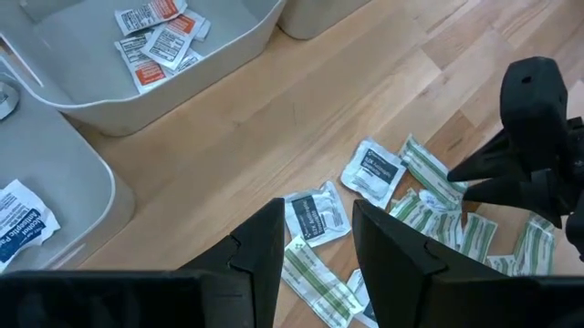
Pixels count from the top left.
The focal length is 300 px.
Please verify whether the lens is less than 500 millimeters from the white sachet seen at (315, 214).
Yep
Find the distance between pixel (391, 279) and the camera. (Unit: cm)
7.4 centimeters, roughly.
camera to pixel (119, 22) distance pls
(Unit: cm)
The depth is 25.4 centimeters.
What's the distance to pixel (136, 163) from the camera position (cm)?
Looks like 24.0 centimeters.
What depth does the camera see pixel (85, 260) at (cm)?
Maybe 21.7 centimeters.
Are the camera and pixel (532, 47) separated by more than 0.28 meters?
Yep
